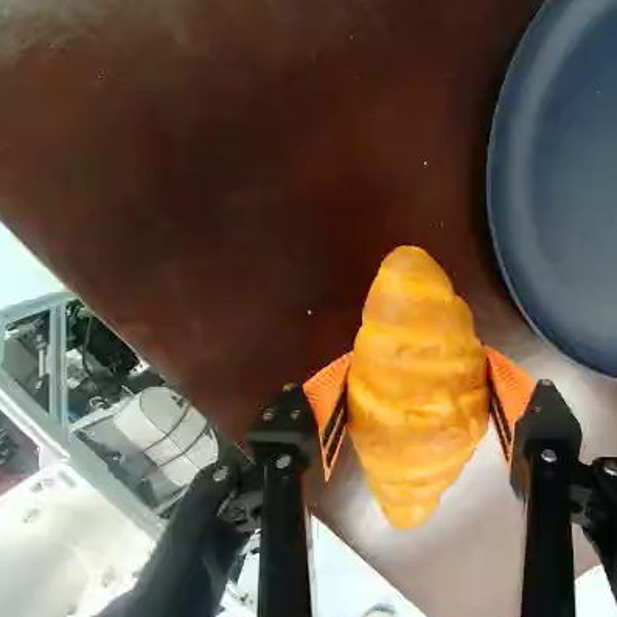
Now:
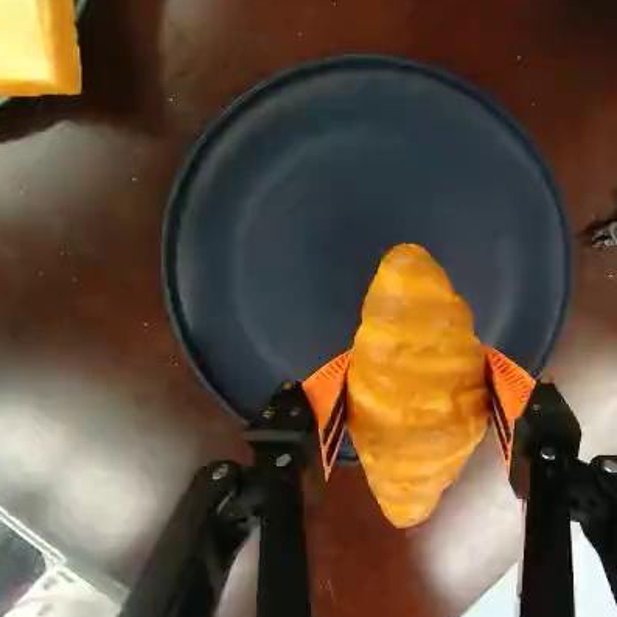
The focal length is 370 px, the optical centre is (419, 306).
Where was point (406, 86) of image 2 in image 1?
out of view
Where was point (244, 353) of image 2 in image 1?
[532, 228]
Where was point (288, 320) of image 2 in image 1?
[586, 203]
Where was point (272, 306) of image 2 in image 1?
[577, 181]
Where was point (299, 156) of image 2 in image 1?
out of view
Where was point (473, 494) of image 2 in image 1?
out of view
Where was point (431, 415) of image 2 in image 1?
moved
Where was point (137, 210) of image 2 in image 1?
[468, 11]
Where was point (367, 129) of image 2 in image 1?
out of view
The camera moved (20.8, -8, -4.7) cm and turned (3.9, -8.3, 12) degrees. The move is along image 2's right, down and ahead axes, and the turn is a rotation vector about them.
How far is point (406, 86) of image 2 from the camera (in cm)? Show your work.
Match in image 1: out of view, so can't triangulate
Depth by eye ~ 22.4 cm
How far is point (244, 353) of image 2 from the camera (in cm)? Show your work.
Match in image 1: (532, 228)
Lens distortion: small
Corrected for the turn = (532, 228) rotated by (-3.9, 8.3, -12) degrees = (574, 222)
Shift in x = 574 - 244 = 330 px
Pixels from centre = 574 - 419 = 155 px
Depth = (focal length * move right - pixels from centre * move ahead) / shift = (370 * 20.8 - 155 * (-4.7)) / 330 = (7696 - (-728.5)) / 330 = 8424.5 / 330 = 25.5 cm
